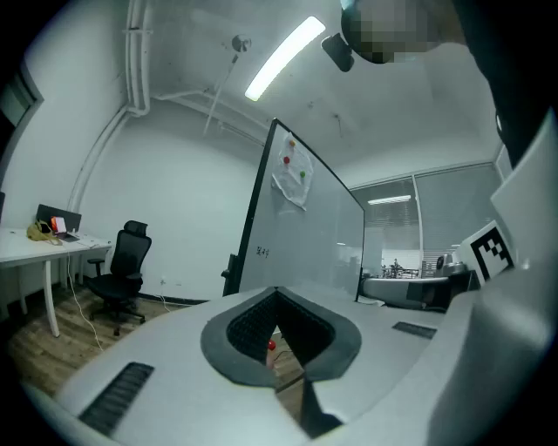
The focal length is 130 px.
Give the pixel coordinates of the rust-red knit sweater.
I can't answer that: there isn't a rust-red knit sweater in the photo.
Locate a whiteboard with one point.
(x=305, y=234)
